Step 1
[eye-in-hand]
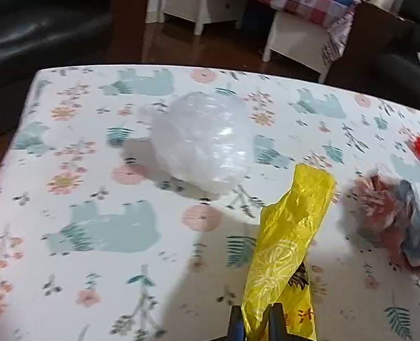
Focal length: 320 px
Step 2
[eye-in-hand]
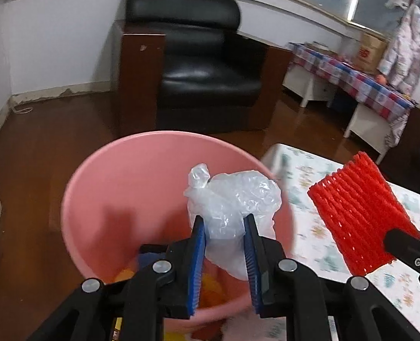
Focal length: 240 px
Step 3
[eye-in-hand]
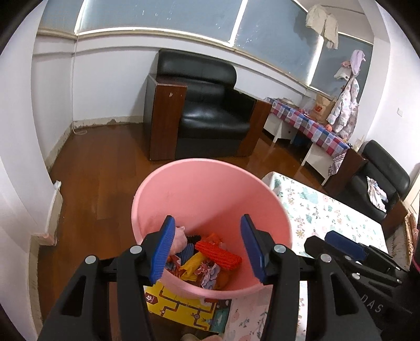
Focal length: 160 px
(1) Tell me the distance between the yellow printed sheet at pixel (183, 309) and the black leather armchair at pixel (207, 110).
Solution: Approximately 121.2 cm.
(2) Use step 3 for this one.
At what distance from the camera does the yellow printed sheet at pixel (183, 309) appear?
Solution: 26.4 cm or so.
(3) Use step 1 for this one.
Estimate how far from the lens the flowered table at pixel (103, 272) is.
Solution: 15.4 cm.
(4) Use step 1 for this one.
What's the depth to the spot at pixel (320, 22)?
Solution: It's 141.2 cm away.
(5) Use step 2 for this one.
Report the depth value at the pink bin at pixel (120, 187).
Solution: Depth: 28.8 cm.
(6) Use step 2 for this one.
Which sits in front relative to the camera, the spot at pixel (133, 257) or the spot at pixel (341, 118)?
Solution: The spot at pixel (133, 257).
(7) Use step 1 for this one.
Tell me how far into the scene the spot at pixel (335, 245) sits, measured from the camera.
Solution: Somewhere near 18.9 cm.
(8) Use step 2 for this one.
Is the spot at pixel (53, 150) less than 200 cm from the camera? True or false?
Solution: True.
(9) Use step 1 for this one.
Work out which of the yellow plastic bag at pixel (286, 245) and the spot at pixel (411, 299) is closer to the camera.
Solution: Looks like the yellow plastic bag at pixel (286, 245).
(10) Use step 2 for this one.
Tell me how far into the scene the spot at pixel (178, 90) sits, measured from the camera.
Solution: Approximately 100.9 cm.
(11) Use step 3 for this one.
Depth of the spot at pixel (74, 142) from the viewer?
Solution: About 104.4 cm from the camera.
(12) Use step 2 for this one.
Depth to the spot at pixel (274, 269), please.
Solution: It's about 7.7 cm away.
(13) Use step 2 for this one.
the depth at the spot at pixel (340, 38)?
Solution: I'd say 206.8 cm.
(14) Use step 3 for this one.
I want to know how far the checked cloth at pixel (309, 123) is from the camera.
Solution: Roughly 147.3 cm from the viewpoint.
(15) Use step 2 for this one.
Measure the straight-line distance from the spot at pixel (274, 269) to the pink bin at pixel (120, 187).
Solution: I'd say 25.2 cm.
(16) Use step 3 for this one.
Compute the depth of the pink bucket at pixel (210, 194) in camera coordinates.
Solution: I'd say 32.3 cm.
